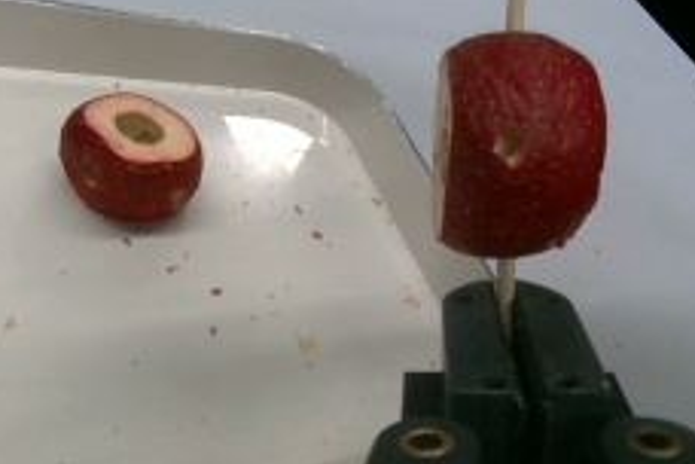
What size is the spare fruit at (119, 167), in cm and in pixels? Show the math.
Physical size ~ 3.1 cm
Opposite edges: (86, 202), (176, 111)
Apparent size = sqrt((176 - 86)**2 + (202 - 111)**2) = 128 px
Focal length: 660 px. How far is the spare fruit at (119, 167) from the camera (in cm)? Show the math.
Depth = focal length * physical size / apparent size = 660 * 3.1 / 128 = 16.0 cm
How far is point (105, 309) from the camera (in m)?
0.145
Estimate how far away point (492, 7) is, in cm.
36.7
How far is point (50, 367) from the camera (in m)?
0.132
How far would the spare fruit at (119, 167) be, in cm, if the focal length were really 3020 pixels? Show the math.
Depth = focal length * physical size / apparent size = 3020 * 3.1 / 128 = 73.1 cm
